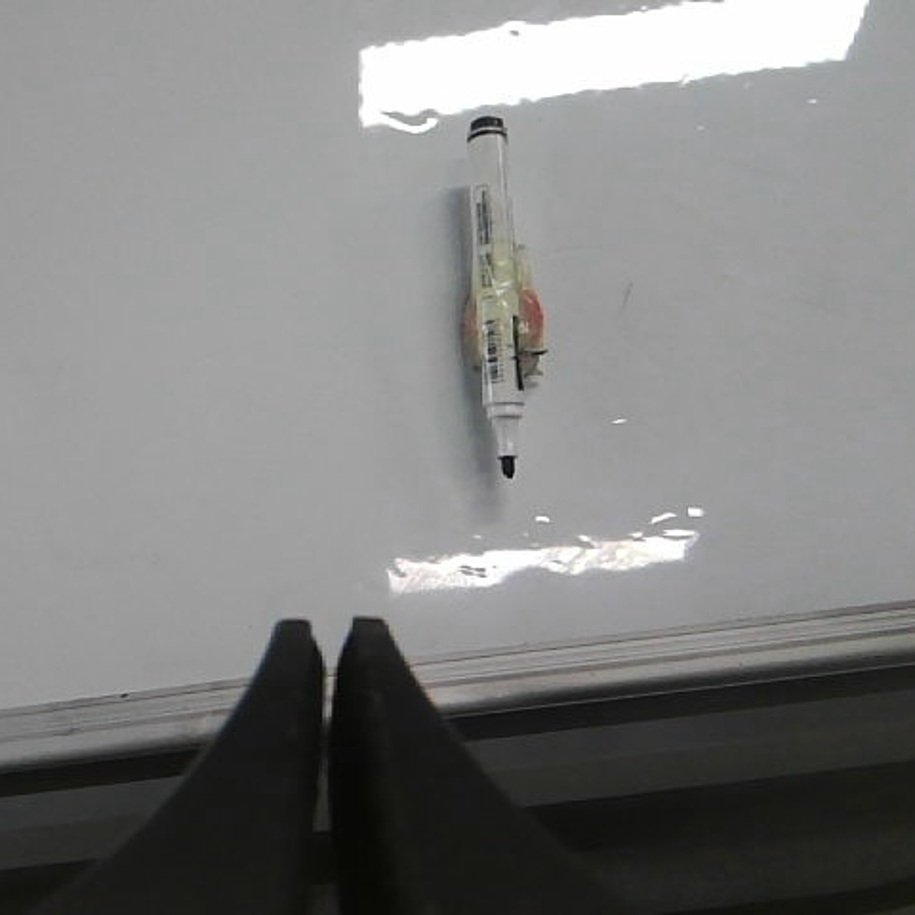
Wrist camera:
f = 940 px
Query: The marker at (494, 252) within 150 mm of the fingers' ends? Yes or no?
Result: No.
